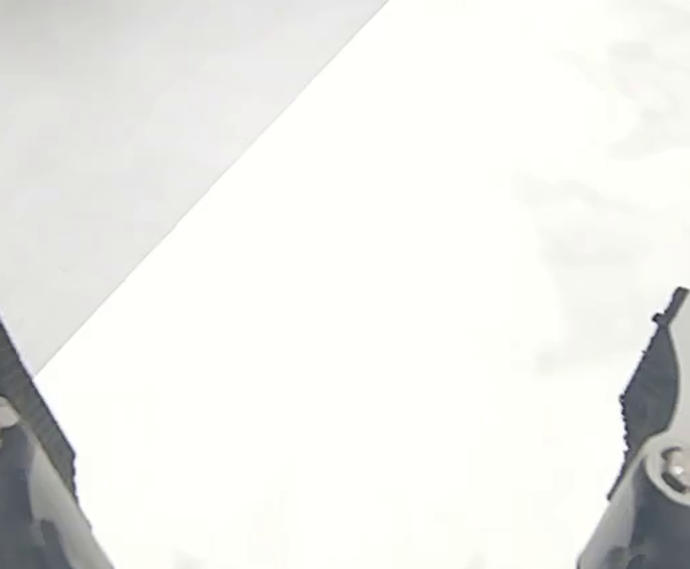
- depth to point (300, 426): 0.313 m
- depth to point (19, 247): 1.131 m
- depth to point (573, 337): 0.366 m
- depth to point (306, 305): 0.357 m
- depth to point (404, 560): 0.280 m
